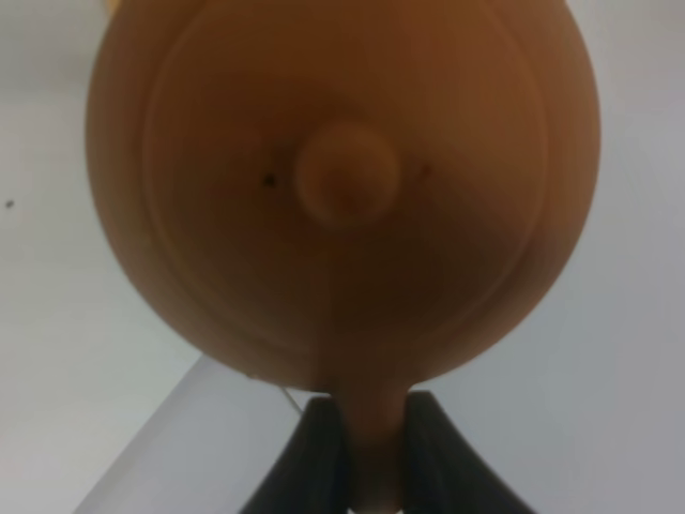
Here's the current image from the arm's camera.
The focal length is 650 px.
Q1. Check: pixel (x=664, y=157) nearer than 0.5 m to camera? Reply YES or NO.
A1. YES.

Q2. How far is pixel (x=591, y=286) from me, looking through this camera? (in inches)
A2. 16.2 in.

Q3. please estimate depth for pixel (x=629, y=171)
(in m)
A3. 0.372 m.

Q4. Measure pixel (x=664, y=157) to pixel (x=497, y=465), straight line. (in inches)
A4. 9.8 in.

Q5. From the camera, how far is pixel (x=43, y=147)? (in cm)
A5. 20.5 cm.

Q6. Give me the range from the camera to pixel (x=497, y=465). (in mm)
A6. 484 mm.

